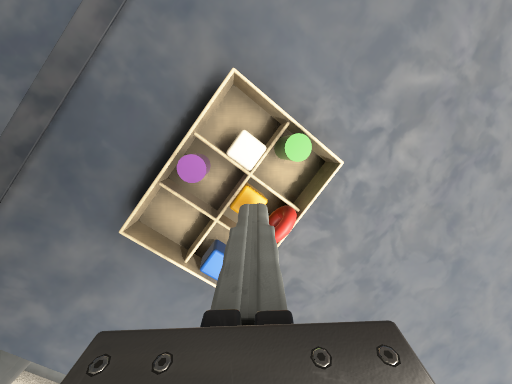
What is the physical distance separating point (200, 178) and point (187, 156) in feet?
0.062

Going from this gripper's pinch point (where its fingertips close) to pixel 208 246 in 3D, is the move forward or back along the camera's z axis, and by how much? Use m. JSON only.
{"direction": "forward", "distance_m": 0.046}

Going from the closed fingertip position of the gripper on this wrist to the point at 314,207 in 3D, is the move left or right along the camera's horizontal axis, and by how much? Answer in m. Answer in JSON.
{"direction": "right", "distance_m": 0.064}

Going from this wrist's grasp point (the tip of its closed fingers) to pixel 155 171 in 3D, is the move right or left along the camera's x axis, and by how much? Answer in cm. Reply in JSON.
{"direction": "left", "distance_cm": 9.2}

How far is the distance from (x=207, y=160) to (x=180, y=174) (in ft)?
0.104

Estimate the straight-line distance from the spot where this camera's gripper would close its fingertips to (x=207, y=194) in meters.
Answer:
0.059

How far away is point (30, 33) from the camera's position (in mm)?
163

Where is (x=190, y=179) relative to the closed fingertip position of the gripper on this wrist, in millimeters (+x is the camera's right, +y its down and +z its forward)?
(-49, -27, -7)

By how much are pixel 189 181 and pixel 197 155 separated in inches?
0.83

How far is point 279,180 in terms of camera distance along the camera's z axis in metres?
0.209

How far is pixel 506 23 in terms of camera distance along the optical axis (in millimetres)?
209

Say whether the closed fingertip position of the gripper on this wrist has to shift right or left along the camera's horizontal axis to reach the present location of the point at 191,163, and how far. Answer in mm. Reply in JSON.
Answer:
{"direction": "left", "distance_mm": 47}

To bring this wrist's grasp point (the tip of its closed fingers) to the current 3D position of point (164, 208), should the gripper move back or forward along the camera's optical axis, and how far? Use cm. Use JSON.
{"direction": "forward", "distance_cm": 3.3}

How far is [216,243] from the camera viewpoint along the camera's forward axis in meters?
0.201

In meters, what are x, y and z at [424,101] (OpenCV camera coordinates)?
(0.173, -0.093, 0.214)

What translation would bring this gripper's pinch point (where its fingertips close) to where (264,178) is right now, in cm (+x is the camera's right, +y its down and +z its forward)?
(1.0, -3.0, 3.9)

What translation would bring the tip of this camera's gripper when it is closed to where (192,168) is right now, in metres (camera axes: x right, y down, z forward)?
(-0.047, -0.035, -0.008)

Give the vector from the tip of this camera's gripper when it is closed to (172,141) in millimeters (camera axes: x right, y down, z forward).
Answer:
(-75, -63, 24)

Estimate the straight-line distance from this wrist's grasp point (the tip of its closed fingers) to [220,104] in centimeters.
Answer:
10.3

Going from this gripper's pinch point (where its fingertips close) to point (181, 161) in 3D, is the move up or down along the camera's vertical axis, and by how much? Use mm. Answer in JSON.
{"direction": "up", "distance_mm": 40}
